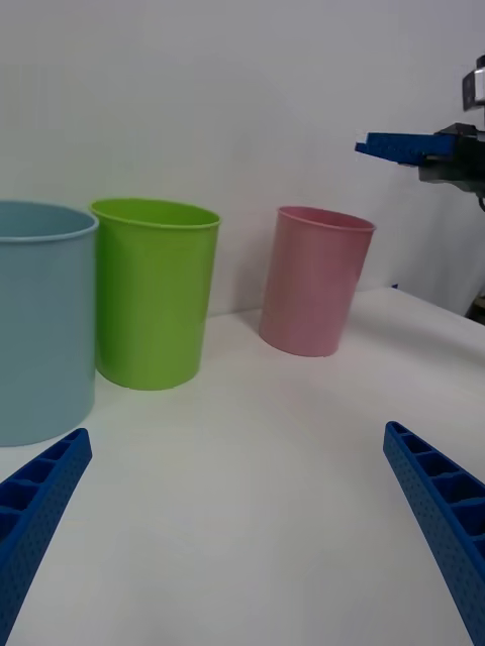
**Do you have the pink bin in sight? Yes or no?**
Yes

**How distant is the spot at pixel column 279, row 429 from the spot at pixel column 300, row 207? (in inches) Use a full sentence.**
A straight line from the spot at pixel column 300, row 207 to the spot at pixel column 279, row 429 would be 15.2 inches long.

